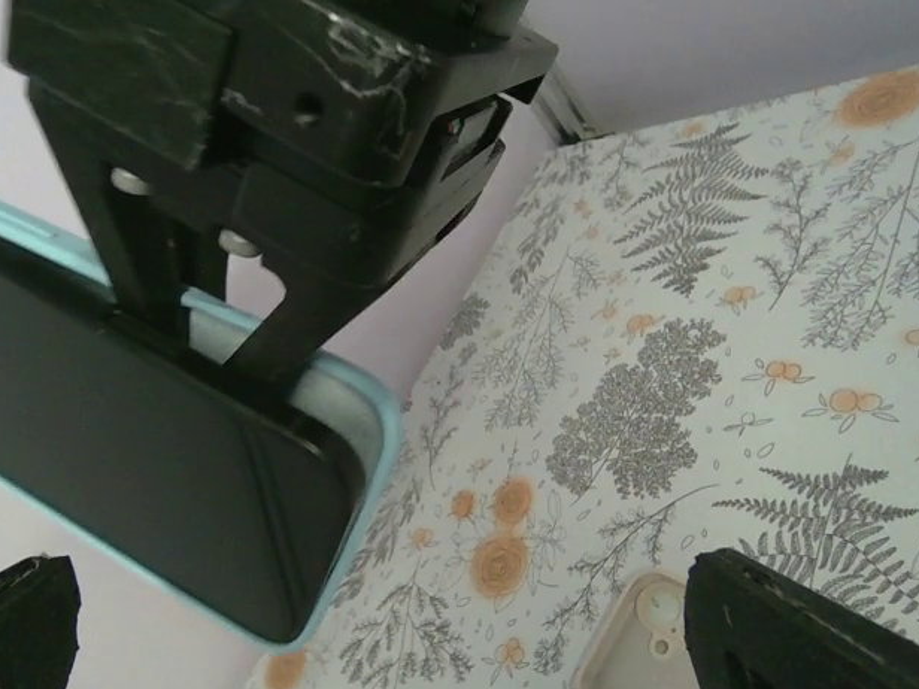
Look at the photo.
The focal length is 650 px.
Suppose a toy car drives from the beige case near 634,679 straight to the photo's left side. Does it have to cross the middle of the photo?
yes
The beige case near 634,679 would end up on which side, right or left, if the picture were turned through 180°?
left
